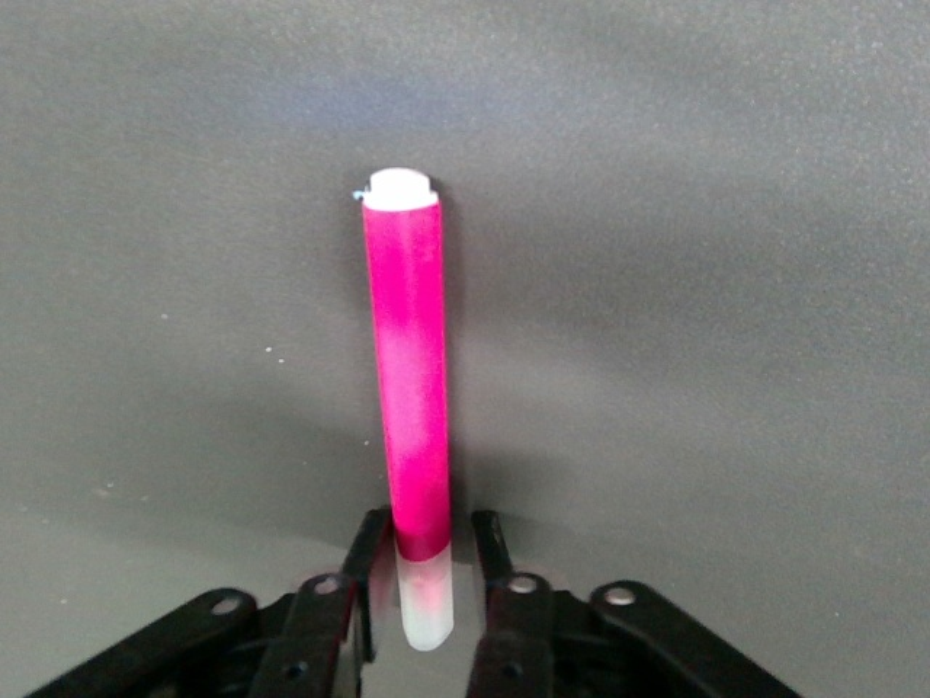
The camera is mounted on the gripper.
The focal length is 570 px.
Prompt: is the pink marker thinner than 2.9 centimeters across
Yes or no?
Response: yes

